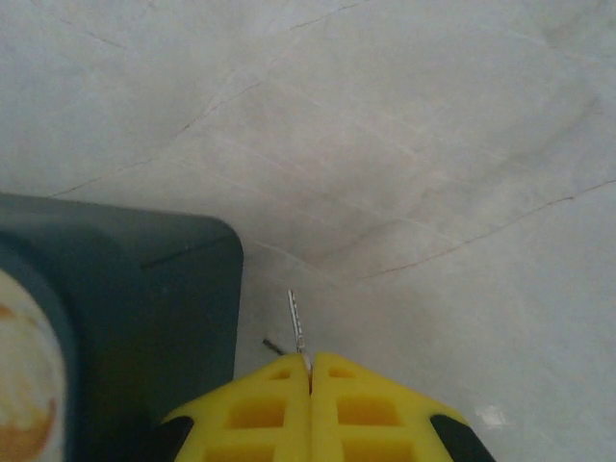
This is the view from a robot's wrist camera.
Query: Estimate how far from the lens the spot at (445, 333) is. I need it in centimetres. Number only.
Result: 11.3
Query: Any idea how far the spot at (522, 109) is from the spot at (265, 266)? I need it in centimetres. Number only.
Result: 8.6
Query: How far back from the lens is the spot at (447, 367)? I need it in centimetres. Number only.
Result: 11.3
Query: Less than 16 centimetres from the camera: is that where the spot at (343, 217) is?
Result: Yes
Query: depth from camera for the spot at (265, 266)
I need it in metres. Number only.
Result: 0.116
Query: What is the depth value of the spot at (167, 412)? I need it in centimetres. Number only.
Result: 7.1
